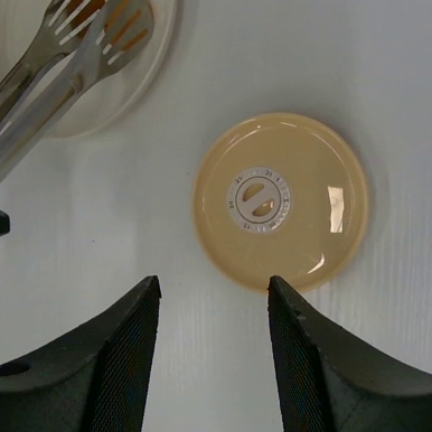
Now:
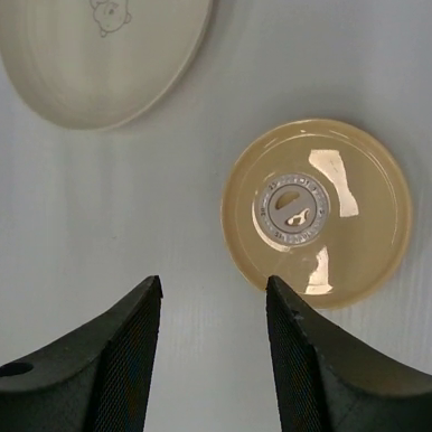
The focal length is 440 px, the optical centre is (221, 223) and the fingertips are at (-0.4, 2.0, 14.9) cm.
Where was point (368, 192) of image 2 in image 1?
[327, 180]
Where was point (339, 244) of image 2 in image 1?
[303, 231]
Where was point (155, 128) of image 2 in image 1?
[126, 133]
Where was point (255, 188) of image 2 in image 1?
[223, 183]
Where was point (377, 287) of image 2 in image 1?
[341, 268]
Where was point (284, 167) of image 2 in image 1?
[249, 160]
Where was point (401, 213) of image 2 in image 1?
[358, 201]
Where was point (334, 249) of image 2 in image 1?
[298, 236]
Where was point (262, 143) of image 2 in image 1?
[227, 139]
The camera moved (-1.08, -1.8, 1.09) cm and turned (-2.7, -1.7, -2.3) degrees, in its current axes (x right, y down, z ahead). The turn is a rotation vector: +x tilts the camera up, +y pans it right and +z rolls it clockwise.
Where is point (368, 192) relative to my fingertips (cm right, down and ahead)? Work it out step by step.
Match in image 1: (327, 180)
Lens distortion: small
Without the rotation = (327, 180) rotated by (2.7, 1.7, 2.3) degrees = (344, 163)
Parallax in y = 163 - 192 = -29 px
Pixels from centre = 163 - 223 = -60 px
Depth = (focal length × move down - pixels from centre × move ahead) / parallax = (440 × (-1.8) - (-60) × 1.09) / (-29) = (-792 - (-65.4)) / (-29) = -726.6 / (-29) = 25.1 cm
Right of the camera = (x - centre x) × depth / focal length = (368 - 221) × 25.1 / 440 = 8.4 cm
Down from the camera = (y - centre y) × depth / focal length = (192 - 223) × 25.1 / 440 = -1.8 cm
Offset = (right, down, depth) - fingertips = (8.4, -1.8, 25.1) - (-0.4, 2.0, 14.9) = (8.8, -3.8, 10.2) cm
Would closing now pinch that exact spot? no
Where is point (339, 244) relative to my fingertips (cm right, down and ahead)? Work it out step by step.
Match in image 1: (303, 231)
Lens distortion: small
Without the rotation = (303, 231) rotated by (2.7, 1.7, 2.3) degrees = (317, 214)
Parallax in y = 214 - 244 = -30 px
Pixels from centre = 214 - 223 = -9 px
Depth = (focal length × move down - pixels from centre × move ahead) / parallax = (440 × (-1.8) - (-9) × 1.09) / (-30) = (-792 - (-9.81)) / (-30) = -782.19 / (-30) = 26.1 cm
Right of the camera = (x - centre x) × depth / focal length = (339 - 221) × 26.1 / 440 = 7.0 cm
Down from the camera = (y - centre y) × depth / focal length = (244 - 223) × 26.1 / 440 = 1.2 cm
Offset = (right, down, depth) - fingertips = (7.0, 1.2, 26.1) - (-0.4, 2.0, 14.9) = (7.4, -0.8, 11.2) cm
Would closing now pinch that exact spot? no
